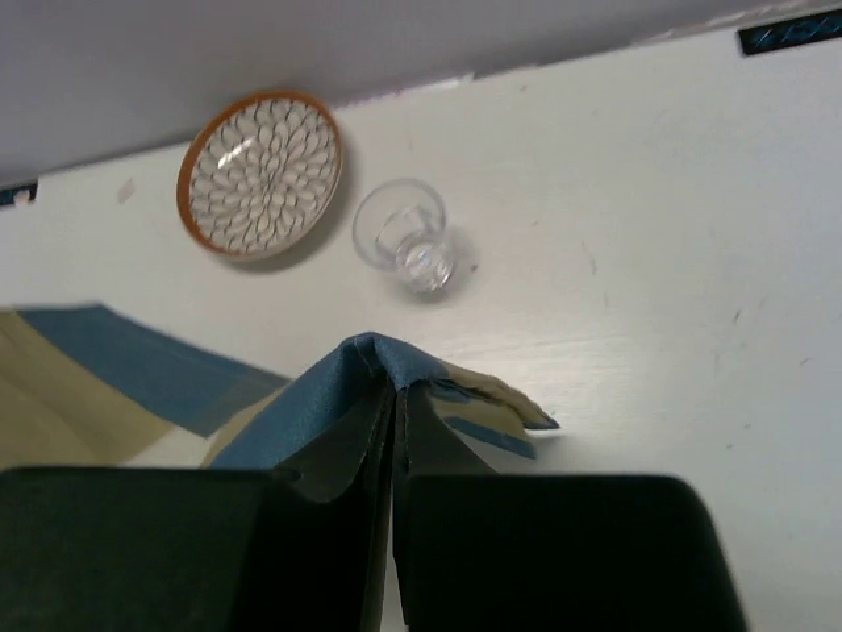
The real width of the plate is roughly 20.6 centimeters.
